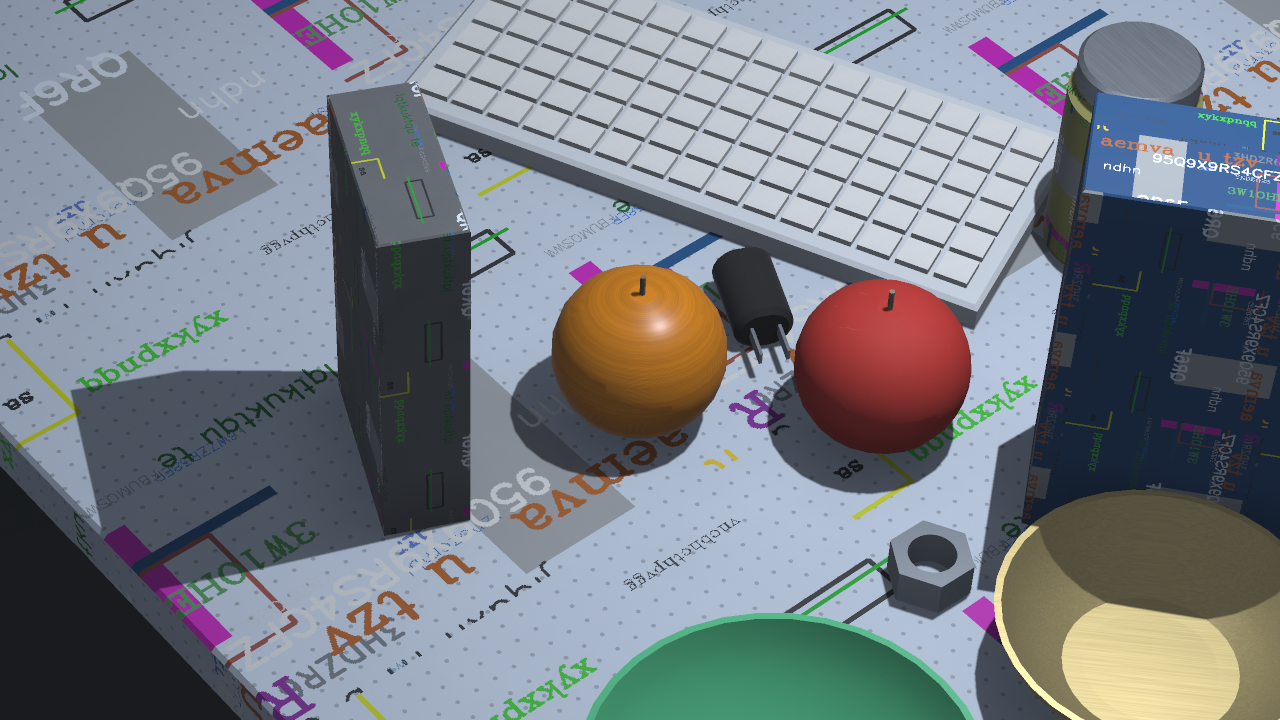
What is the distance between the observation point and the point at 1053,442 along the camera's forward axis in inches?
53.56

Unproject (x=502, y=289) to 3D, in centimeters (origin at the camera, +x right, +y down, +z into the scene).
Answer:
(-6.2, -3.2, 148.7)

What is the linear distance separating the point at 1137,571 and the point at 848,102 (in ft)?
0.997

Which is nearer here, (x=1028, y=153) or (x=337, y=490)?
(x=337, y=490)

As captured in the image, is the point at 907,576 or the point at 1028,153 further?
the point at 1028,153

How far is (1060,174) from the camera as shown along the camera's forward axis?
1.478 meters

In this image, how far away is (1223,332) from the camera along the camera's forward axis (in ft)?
4.260

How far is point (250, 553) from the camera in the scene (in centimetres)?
137.2

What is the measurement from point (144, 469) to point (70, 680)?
0.830 metres

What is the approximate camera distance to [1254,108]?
1.593m

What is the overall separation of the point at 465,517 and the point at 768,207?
0.225 m

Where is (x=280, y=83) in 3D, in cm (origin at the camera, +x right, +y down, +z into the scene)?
(-17.3, -13.3, 157.9)

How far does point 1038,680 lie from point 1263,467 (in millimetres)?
132

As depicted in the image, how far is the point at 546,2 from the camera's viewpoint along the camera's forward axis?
1.602 m

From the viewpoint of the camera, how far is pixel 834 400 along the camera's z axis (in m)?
1.386

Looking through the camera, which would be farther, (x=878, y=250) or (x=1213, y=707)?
(x=878, y=250)

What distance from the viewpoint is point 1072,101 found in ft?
4.753
